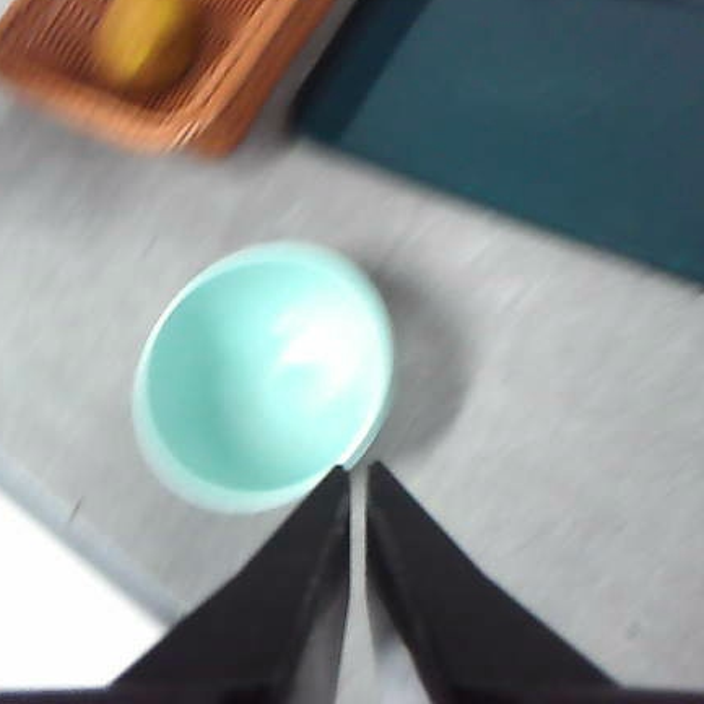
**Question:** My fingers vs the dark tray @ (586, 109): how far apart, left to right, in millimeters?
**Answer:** 121 millimeters right

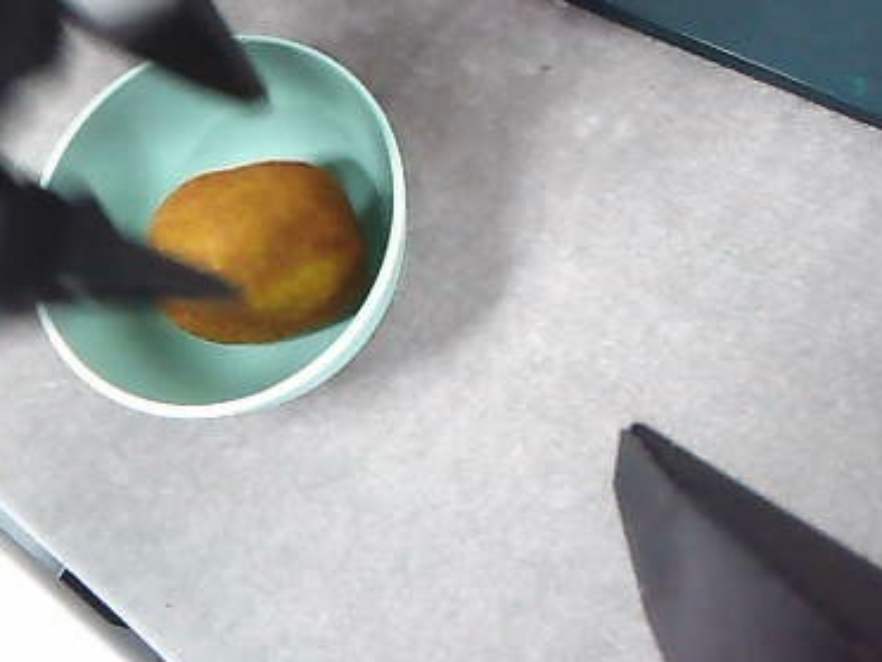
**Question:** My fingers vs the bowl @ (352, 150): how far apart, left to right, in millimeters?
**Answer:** 17 millimeters right

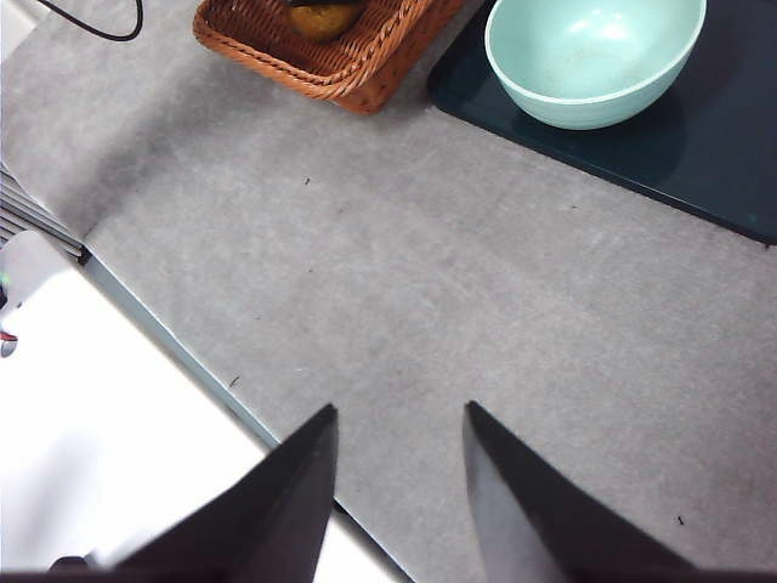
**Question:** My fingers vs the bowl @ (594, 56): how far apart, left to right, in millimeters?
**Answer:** 133 millimeters right

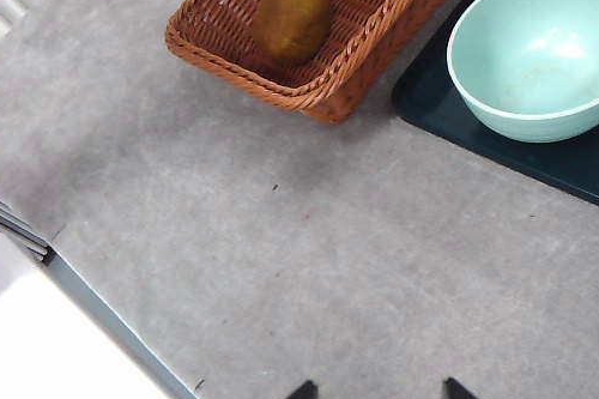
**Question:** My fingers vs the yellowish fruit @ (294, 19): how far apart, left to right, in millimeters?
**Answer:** 67 millimeters left

